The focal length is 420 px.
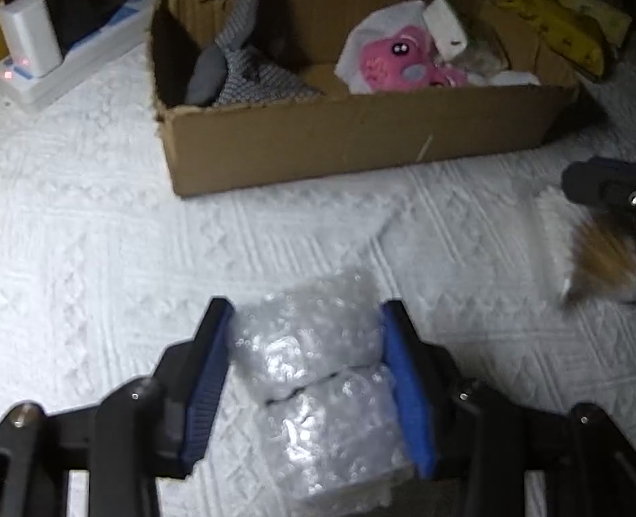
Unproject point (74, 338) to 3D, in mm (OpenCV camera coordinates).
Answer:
(-113, 41, 168)

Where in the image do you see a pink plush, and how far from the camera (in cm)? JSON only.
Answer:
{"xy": [393, 60], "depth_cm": 23.7}

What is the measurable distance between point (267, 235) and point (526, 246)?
0.501 ft

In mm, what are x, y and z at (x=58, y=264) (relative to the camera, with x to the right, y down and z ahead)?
(-135, 7, 185)

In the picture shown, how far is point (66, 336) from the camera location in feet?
0.549

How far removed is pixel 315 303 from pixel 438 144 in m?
0.162

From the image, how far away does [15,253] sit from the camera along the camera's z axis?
0.184 m

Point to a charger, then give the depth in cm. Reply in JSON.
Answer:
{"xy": [38, 70], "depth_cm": 22.2}

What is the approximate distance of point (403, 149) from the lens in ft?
0.744

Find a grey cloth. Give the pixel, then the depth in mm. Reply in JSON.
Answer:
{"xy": [239, 70], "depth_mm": 201}

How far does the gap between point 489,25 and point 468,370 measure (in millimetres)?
267

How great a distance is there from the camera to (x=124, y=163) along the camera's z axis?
0.225m

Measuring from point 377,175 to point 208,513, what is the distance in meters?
0.200

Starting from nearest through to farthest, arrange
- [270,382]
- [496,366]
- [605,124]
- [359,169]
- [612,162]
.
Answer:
[270,382]
[612,162]
[496,366]
[359,169]
[605,124]

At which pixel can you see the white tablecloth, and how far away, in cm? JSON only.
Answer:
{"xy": [71, 245], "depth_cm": 19.2}

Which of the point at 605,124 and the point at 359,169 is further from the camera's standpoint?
the point at 605,124

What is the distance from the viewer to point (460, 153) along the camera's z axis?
250 millimetres

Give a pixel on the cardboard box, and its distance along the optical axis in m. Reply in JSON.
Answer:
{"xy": [359, 137], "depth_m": 0.205}

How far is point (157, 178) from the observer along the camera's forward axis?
223mm

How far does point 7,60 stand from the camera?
23.6cm

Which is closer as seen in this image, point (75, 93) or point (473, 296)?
point (473, 296)

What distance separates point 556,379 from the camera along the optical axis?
0.185 meters
